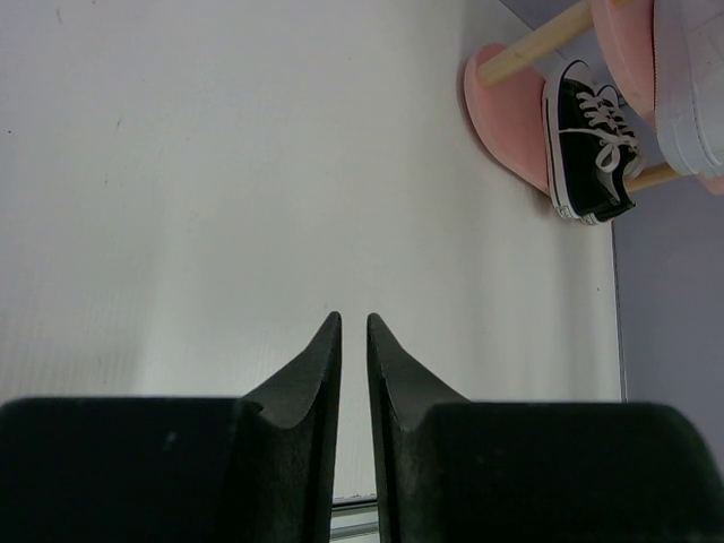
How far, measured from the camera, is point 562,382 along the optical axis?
24.66 inches

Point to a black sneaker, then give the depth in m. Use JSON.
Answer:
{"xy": [588, 141], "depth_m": 0.614}

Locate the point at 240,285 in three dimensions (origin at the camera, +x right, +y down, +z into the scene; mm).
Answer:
(-100, 9, 363)

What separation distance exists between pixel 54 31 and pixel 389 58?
0.330m

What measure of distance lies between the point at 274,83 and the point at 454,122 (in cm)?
25.1

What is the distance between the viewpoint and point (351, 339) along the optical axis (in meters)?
0.419

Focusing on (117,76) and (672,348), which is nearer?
(117,76)

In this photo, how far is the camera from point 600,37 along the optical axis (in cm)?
43.5

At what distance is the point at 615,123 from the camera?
2.014ft

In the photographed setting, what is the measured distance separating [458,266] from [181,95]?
0.340 meters

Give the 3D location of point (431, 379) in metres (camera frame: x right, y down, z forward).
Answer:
(0.014, 0.022, 0.093)

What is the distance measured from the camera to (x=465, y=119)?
1.905 feet

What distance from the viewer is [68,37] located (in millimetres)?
315

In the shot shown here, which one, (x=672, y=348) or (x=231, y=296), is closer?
(x=231, y=296)

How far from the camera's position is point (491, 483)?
31 millimetres

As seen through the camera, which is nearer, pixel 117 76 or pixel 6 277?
pixel 6 277

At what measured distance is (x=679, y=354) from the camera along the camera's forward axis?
76.6cm

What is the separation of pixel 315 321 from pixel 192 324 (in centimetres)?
10.7

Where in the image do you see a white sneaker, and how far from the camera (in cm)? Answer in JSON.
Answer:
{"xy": [690, 79], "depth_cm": 44.3}
